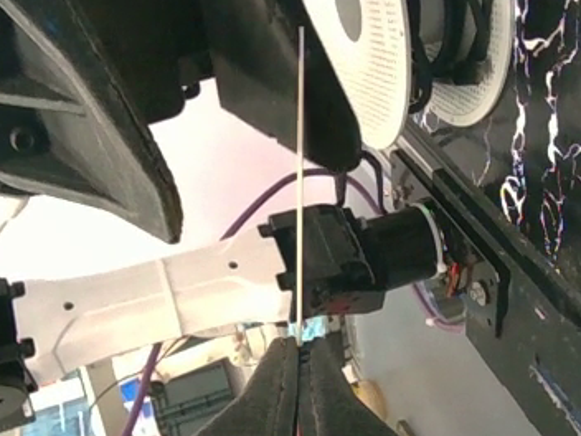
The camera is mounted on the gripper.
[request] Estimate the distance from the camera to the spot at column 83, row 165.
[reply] ~177 millimeters
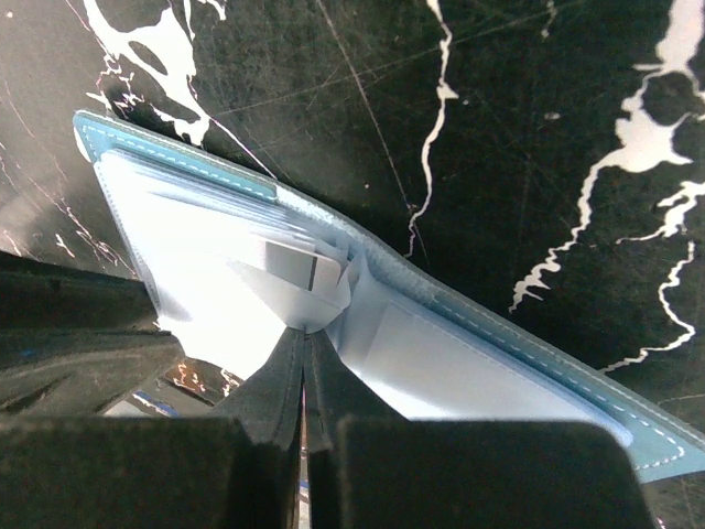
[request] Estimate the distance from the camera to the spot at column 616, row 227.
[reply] ~83 millimeters
